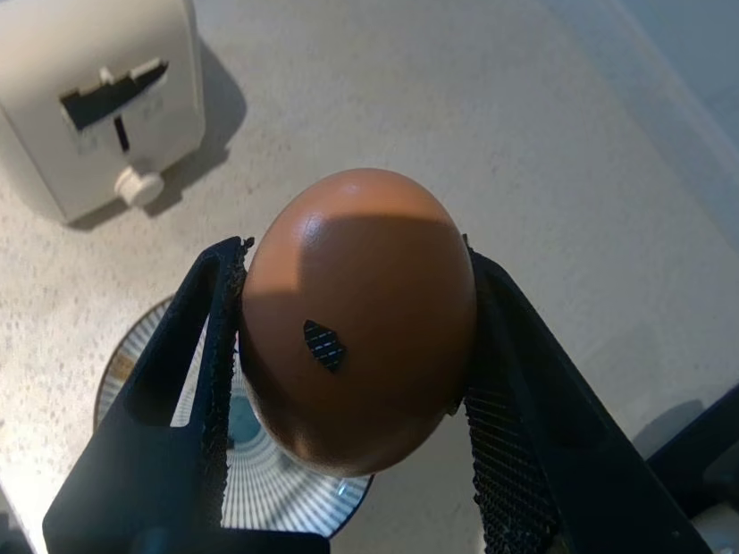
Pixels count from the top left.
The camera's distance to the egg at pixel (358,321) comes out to 0.092 m.
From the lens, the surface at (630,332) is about 0.470 m away.
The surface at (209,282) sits 0.105 m from the camera.
